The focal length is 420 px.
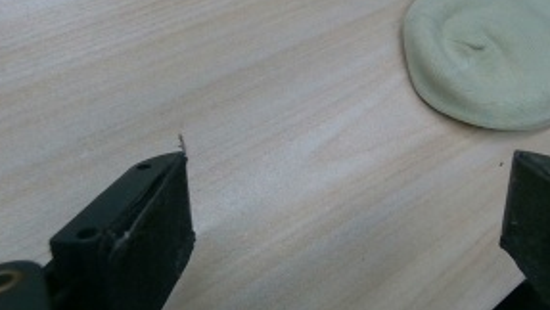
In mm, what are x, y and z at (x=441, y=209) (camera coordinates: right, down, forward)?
(55, 18, 133)

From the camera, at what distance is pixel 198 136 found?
0.455 feet

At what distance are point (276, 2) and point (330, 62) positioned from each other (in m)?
0.036

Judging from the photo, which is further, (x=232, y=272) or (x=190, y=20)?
(x=190, y=20)

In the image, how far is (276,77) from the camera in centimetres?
15.2

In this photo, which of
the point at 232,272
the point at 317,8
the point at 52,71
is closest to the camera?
the point at 232,272

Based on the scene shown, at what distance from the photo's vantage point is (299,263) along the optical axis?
123 millimetres

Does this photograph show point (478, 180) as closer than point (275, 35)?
Yes

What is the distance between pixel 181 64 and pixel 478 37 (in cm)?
12.2

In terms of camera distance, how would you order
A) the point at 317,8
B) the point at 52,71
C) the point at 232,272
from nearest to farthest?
the point at 232,272 < the point at 52,71 < the point at 317,8

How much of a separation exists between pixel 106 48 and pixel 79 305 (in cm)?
11.0

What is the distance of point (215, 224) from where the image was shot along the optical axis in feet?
0.415

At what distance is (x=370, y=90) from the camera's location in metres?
0.152

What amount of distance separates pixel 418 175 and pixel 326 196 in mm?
33

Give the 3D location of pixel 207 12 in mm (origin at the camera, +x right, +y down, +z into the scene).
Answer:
(-26, -56, 164)

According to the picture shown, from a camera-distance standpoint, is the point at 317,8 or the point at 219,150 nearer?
the point at 219,150

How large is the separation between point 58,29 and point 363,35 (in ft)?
0.370

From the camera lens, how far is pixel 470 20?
0.173 metres

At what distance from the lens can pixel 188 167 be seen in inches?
5.28

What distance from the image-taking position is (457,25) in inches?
6.72

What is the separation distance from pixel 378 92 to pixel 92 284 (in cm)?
11.8

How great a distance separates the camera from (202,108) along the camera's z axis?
0.144 meters

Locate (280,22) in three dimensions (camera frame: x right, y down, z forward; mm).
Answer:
(2, -53, 164)
